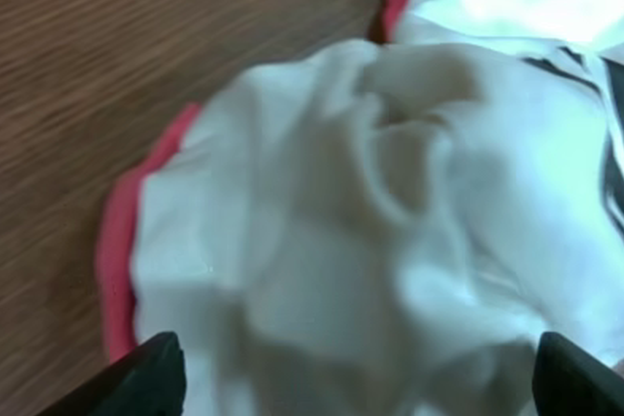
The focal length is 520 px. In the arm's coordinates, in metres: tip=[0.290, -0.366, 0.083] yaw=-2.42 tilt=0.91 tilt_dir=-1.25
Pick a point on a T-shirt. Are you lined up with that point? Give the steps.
T-shirt: at (380, 208)
Where the gripper would land if lowered straight down: (334, 358)
Offset right in the picture ~ 0.005 m
Offset up in the picture ~ 0.029 m
Picture right, in the arm's axes = (cos(yaw), sin(yaw)) = (cos(-2.42), sin(-2.42)) = (-0.751, -0.661)
Picture up, in the arm's axes = (-sin(yaw), cos(yaw)) = (0.661, -0.751)
Move = offset right * picture right + offset up * picture up = 0.005 * (-0.751, -0.661) + 0.029 * (0.661, -0.751) = (0.015, -0.025) m
New position = tip + move = (0.290, -0.366) + (0.015, -0.025) = (0.305, -0.391) m
Length of the move = sqrt(0.015**2 + (-0.025)**2) = 0.029 m
Lined up (within 0.02 m)? 0.029 >= 0.02, so no
